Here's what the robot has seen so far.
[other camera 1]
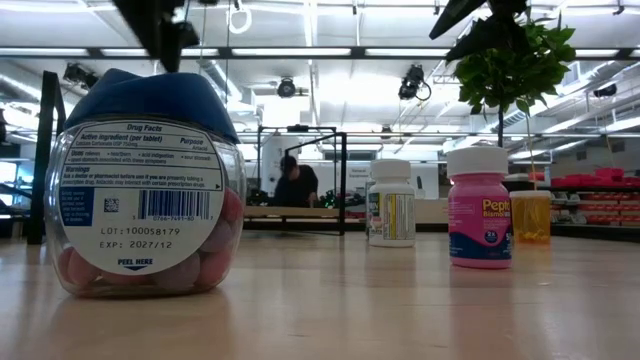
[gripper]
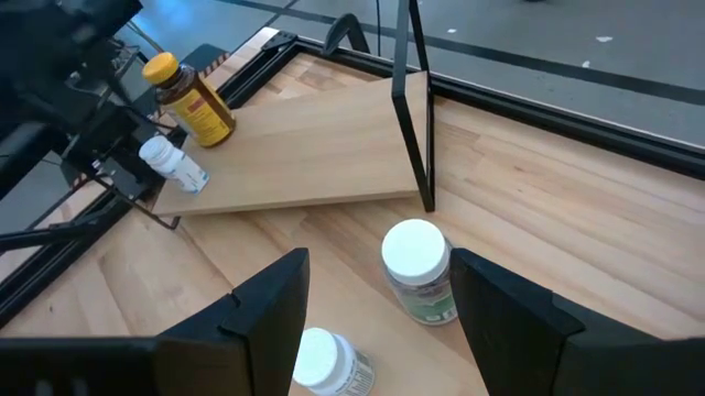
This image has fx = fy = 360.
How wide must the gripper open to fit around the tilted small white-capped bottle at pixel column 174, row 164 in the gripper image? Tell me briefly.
About 4.2 cm across.
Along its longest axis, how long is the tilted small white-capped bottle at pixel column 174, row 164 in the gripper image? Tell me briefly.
Estimated 9.1 cm.
